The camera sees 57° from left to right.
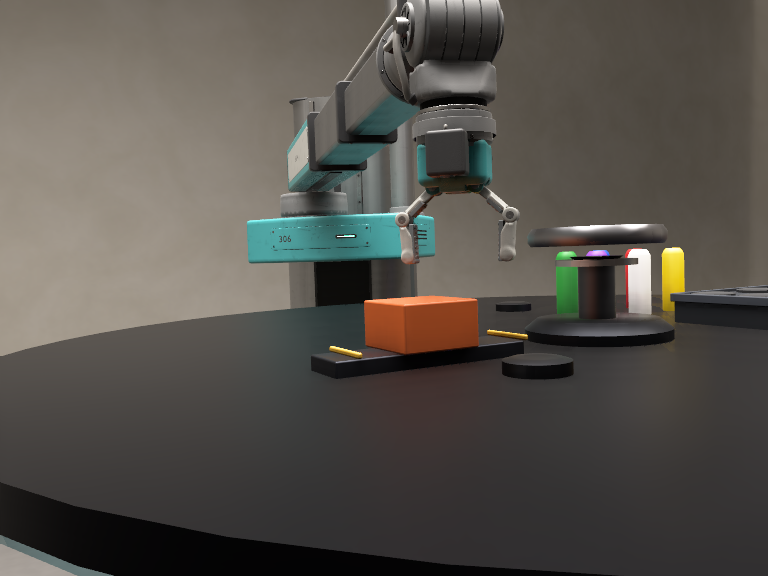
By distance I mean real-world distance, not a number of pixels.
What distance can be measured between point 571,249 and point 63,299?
2667mm

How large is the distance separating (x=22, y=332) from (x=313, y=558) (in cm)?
288.5

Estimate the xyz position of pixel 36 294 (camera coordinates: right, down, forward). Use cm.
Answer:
(-135.5, 2.5, 278.4)

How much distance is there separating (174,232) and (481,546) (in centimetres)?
296.3

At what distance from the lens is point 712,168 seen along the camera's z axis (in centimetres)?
463.0

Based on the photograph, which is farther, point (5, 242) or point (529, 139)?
point (529, 139)

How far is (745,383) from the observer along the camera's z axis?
466mm

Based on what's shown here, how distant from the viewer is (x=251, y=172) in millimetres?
3177

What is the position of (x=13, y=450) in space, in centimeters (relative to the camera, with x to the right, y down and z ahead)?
(-18.8, 8.3, 36.3)

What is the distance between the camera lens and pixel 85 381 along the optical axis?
1.850 ft

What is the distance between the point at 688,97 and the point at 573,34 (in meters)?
0.99

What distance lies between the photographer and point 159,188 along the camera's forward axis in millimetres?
2991

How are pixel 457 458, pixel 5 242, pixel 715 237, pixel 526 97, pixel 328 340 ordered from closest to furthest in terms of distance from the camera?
1. pixel 457 458
2. pixel 328 340
3. pixel 5 242
4. pixel 526 97
5. pixel 715 237

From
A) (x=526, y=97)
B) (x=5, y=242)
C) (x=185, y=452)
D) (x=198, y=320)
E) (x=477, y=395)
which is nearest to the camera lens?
(x=185, y=452)

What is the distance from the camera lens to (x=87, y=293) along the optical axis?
2.87 metres

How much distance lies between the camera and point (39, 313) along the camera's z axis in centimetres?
279.0

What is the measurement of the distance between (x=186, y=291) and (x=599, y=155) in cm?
250.0

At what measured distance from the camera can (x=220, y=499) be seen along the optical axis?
0.914 ft

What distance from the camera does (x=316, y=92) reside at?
331.3 cm

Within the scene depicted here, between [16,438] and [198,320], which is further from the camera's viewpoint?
[198,320]

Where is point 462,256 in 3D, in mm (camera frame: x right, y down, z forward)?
(410, -164, 3725)

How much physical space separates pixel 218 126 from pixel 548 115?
1868 mm

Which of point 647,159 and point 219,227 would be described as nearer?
point 219,227
